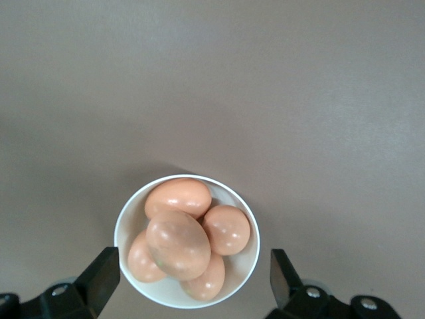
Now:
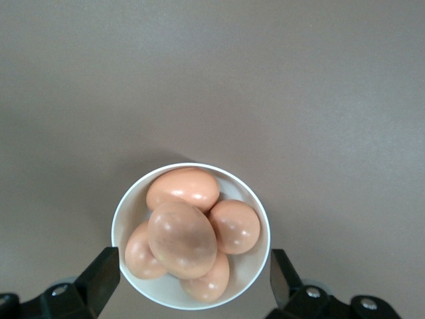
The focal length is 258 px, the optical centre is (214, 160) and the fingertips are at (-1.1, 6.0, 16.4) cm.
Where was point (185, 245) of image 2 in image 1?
[180, 250]
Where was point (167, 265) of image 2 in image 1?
[165, 269]
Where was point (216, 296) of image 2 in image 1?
[213, 294]
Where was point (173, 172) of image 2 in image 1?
[168, 183]
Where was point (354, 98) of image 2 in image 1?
[333, 103]
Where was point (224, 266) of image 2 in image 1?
[220, 267]
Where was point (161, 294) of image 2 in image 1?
[161, 294]
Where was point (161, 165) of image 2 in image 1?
[157, 177]
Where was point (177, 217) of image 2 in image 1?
[172, 225]
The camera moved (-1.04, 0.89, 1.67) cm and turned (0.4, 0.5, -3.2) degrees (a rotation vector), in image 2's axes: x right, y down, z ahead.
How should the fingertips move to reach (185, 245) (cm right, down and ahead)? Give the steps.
In image 1: (180, 250)
Lens distortion: small
With the camera's turn undone = (180, 250) rotated by (-0.4, -0.5, 3.2) degrees = (173, 250)
Disparity in x = 173 - 185 = -12 px
Pixels from centre = 173 - 214 = -41 px
Depth = (focal length * move right - pixels from centre * move ahead) / disparity = (258 * (-1.04) - (-41) * 1.67) / (-12) = (-268.32 - (-68.47)) / (-12) = -199.85 / (-12) = 16.7 cm
Right of the camera = (x - centre x) * depth / focal length = (185 - 214) * 16.7 / 258 = -1.9 cm
Down from the camera = (y - centre y) * depth / focal length = (245 - 160) * 16.7 / 258 = 5.5 cm
From the fingertips = (right, down, depth) - fingertips = (-1.9, 5.5, 16.7) - (-1.1, 6.0, 16.4) = (-0.8, -0.5, 0.3) cm
If I closed now, would that point be between the fingertips? yes
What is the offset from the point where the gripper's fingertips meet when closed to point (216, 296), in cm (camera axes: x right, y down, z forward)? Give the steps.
In image 1: (213, 294)
Lens distortion: small
With the camera's turn undone = (213, 294) rotated by (-0.4, -0.5, 3.2) degrees = (203, 296)
Disparity in x = 203 - 216 = -13 px
Pixels from centre = 203 - 214 = -11 px
Depth = (focal length * move right - pixels from centre * move ahead) / disparity = (258 * (-1.04) - (-11) * 1.67) / (-13) = (-268.32 - (-18.37)) / (-13) = -249.95 / (-13) = 19.2 cm
Right of the camera = (x - centre x) * depth / focal length = (216 - 214) * 19.2 / 258 = 0.1 cm
Down from the camera = (y - centre y) * depth / focal length = (296 - 160) * 19.2 / 258 = 10.1 cm
From the fingertips = (right, down, depth) - fingertips = (0.1, 10.1, 19.2) - (-1.1, 6.0, 16.4) = (1.2, 4.1, 2.8) cm
If I closed now, would that point be between the fingertips? no
